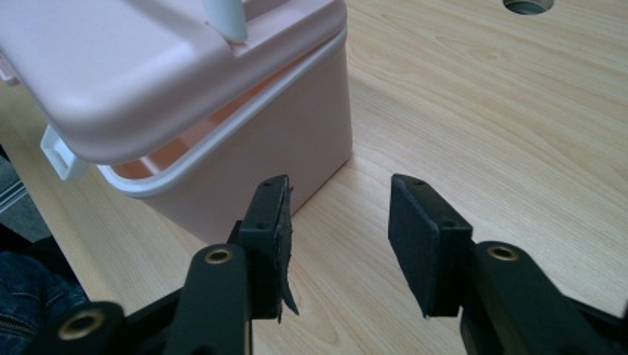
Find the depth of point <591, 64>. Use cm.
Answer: roughly 29.5 cm
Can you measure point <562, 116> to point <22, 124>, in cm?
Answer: roughly 58.8 cm
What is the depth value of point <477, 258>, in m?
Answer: roughly 0.067 m
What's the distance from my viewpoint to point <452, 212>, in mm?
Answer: roughly 77 mm
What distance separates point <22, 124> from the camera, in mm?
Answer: roughly 397 mm
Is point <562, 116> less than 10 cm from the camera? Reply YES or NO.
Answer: NO
